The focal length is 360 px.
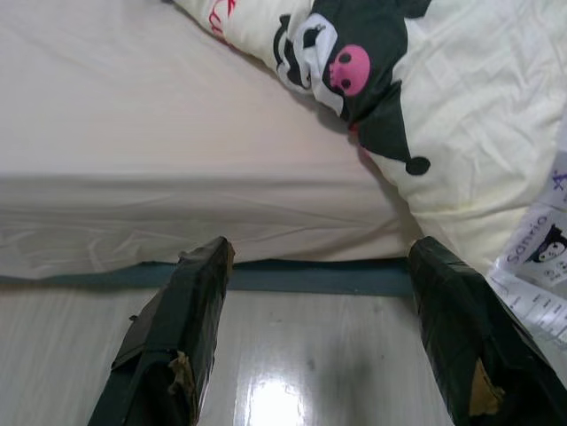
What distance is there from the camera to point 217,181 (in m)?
0.370

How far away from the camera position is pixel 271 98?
0.390 meters

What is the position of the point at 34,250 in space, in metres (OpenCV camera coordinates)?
(-0.354, 0.057, 0.501)

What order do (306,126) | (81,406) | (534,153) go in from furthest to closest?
(81,406) > (306,126) > (534,153)

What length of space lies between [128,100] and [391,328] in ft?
1.967

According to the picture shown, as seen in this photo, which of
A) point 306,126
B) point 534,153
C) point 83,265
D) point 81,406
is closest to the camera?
point 534,153

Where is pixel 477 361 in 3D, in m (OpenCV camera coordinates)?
(0.036, 0.029, 0.068)

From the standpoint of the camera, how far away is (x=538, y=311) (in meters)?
0.288

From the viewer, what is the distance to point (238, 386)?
65.9cm

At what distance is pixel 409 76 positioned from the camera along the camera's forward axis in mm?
275

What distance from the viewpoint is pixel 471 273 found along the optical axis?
0.267 ft

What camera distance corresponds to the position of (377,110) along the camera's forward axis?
0.294 meters

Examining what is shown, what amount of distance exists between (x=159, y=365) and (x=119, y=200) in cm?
36.7

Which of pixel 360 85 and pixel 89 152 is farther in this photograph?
pixel 89 152

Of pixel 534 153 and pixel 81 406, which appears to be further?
pixel 81 406

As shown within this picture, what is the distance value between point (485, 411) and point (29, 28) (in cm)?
60.4

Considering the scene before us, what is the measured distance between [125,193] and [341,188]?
0.229 meters

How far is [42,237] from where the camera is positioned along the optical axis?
46.9cm

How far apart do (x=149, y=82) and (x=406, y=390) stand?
0.648 meters

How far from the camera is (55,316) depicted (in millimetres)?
731

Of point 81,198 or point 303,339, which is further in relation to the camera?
point 303,339

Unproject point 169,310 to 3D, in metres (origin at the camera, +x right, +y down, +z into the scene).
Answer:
(-0.023, 0.020, 0.070)

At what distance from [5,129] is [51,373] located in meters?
0.516
